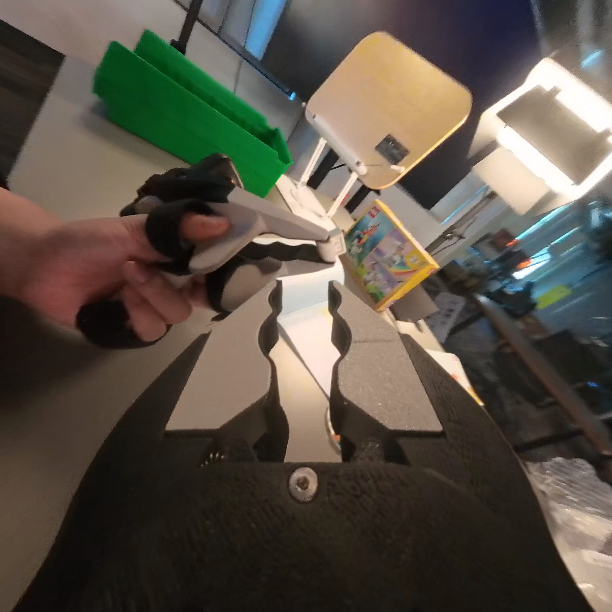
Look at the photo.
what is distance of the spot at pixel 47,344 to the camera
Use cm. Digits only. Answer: 17.9
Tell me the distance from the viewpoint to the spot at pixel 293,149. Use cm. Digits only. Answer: 270.1
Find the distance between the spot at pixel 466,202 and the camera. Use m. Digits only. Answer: 4.596
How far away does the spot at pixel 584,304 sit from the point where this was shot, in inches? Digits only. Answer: 175.0
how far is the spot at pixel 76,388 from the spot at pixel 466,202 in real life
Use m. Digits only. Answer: 5.689
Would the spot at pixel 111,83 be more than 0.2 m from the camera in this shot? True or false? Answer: true
